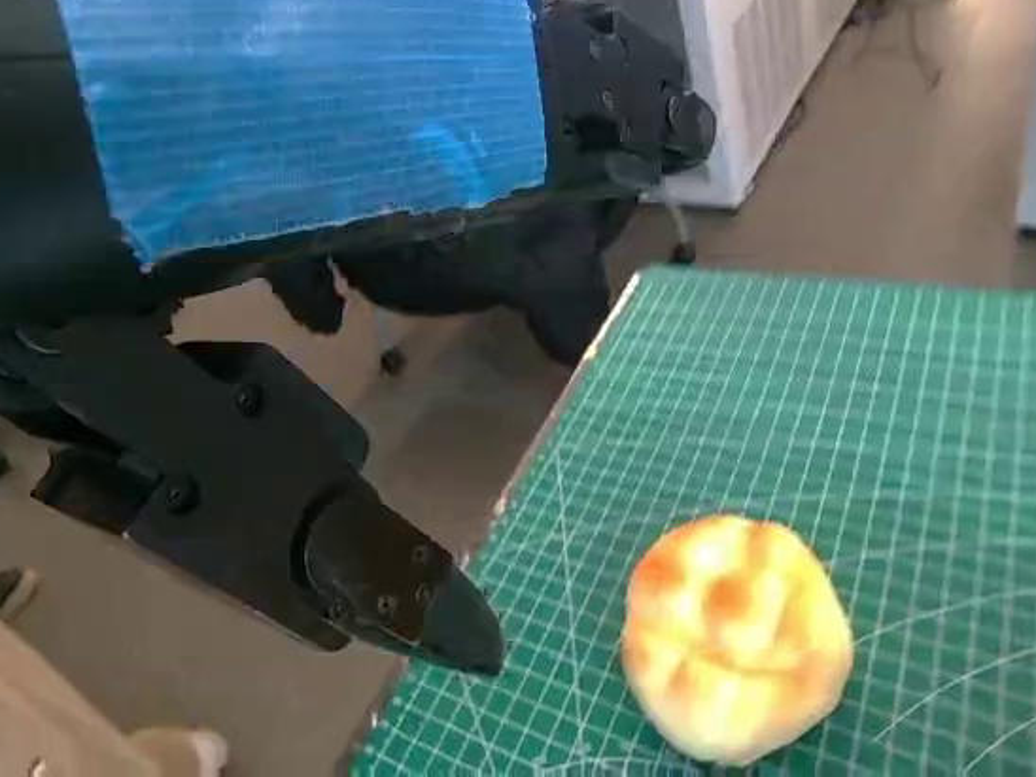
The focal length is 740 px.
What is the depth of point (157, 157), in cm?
5.5
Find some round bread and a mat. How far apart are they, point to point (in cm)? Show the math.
Round bread: pixel (734, 636), depth ≈ 23.2 cm
Mat: pixel (885, 418), depth ≈ 33.3 cm
Difference in the image plane ≈ 11.0 cm
Depth difference = 33.3 − 23.2 = 10.1 cm
Total distance = √(difference in the image plane² + depth difference²) = √(11.0² + 10.1²) = 14.9 cm
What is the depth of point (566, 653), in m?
0.289
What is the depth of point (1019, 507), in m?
0.284
